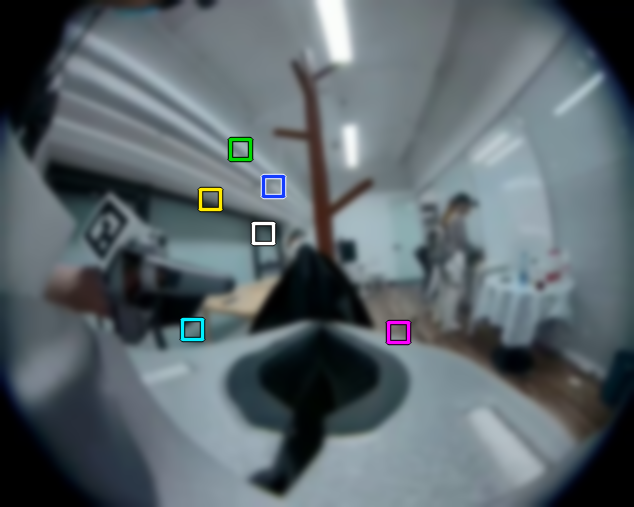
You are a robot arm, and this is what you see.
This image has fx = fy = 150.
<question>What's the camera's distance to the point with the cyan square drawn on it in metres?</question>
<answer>roughly 1.3 meters</answer>
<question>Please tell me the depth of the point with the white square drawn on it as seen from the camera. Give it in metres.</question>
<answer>roughly 2.9 meters</answer>
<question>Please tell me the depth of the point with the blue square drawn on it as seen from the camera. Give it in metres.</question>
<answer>roughly 2.0 meters</answer>
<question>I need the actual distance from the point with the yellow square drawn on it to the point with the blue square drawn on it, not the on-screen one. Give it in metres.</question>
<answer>roughly 0.9 meters</answer>
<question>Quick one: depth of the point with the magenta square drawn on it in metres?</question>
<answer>roughly 1.7 meters</answer>
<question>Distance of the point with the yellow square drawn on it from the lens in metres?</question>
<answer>roughly 1.6 meters</answer>
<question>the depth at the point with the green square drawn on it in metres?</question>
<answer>roughly 1.1 meters</answer>
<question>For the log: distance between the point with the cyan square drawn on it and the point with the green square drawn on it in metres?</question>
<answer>roughly 2.0 meters</answer>
